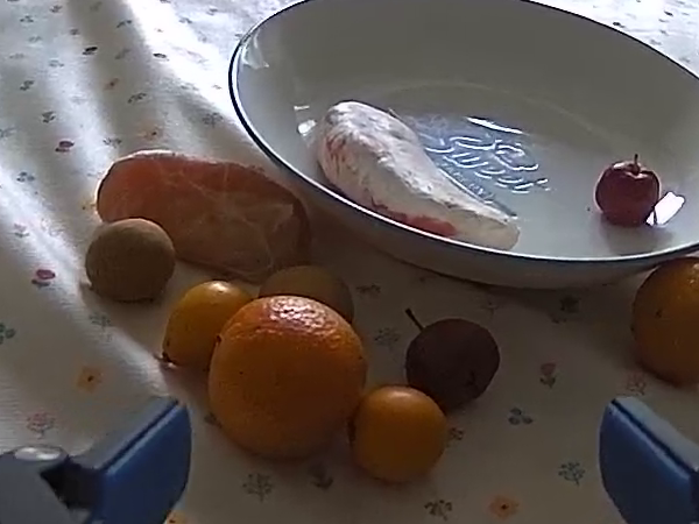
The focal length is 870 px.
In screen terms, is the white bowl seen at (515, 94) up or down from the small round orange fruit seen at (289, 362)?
Up.
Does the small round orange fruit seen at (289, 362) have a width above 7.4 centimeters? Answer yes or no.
No.
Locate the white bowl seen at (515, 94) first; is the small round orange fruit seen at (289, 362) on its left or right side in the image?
Left.
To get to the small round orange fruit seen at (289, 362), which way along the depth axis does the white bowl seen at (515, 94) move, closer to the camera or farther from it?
Closer.
